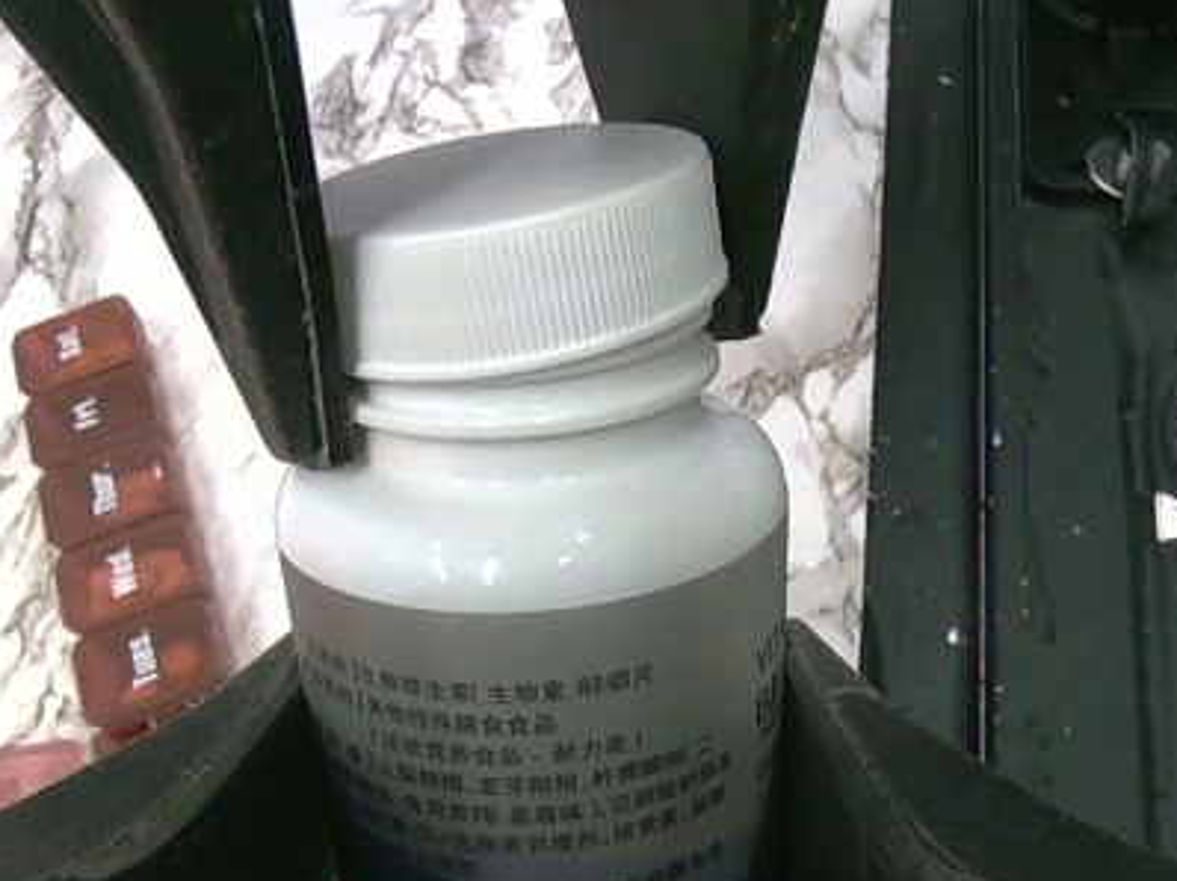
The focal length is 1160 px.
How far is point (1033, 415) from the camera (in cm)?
36.5
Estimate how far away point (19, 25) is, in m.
0.098
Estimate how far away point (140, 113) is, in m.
0.098
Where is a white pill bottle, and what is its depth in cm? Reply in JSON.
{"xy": [536, 577], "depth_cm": 9.3}
